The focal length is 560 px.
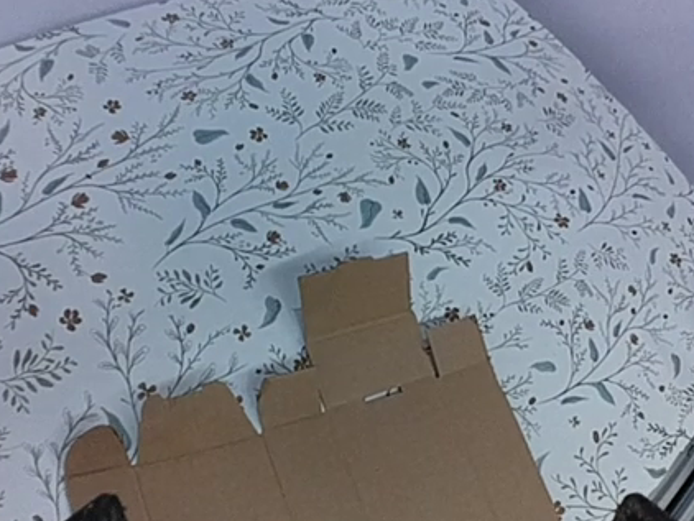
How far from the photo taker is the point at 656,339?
0.50 meters

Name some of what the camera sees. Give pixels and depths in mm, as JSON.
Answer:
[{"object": "paper box", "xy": [341, 485], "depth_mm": 369}]

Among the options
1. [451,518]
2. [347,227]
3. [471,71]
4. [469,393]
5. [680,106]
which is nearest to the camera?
[451,518]

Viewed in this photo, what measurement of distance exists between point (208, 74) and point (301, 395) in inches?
12.99

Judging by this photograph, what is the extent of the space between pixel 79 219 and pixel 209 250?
0.366 ft

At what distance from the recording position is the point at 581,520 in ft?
1.29

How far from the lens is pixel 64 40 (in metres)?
0.51

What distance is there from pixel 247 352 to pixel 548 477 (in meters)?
0.26

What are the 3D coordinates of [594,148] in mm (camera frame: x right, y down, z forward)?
(299, -135, 624)

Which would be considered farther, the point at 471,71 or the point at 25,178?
the point at 471,71

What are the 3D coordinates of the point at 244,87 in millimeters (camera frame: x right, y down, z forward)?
(-102, -170, 529)

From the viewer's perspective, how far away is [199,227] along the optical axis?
44.2cm

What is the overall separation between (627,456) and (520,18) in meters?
0.60

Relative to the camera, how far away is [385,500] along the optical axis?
14.60 inches

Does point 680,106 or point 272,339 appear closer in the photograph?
point 272,339

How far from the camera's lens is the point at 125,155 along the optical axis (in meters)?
0.46

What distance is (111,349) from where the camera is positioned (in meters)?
0.38

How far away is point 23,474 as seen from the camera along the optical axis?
1.038 feet
